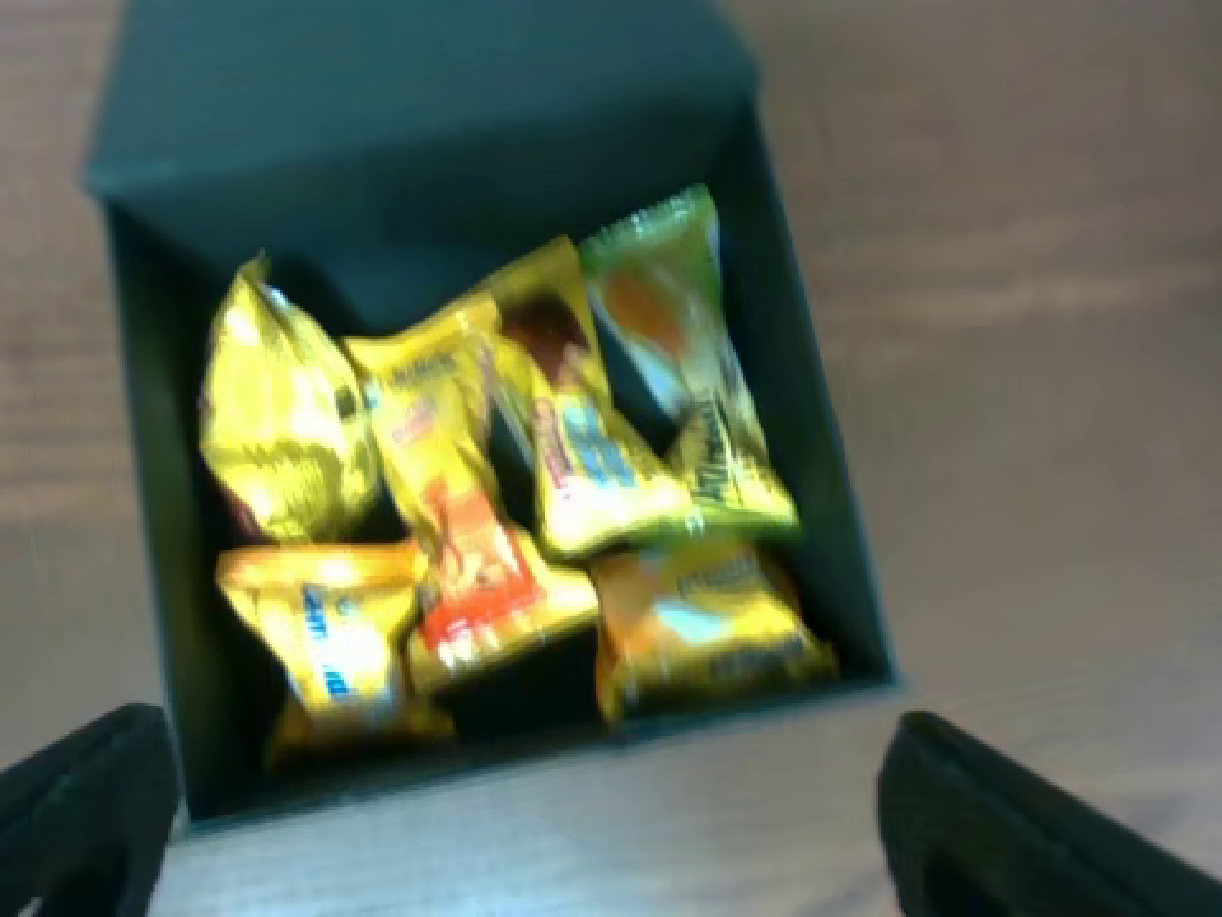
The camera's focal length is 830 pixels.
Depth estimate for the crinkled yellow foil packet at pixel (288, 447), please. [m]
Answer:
0.281 m.
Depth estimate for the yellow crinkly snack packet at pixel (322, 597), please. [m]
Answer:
0.253 m.
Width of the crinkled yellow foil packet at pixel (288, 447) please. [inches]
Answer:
2.2 in.
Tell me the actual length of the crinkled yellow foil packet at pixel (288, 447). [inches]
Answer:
3.2 in.
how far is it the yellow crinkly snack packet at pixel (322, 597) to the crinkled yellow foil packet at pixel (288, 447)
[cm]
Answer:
5.7 cm.
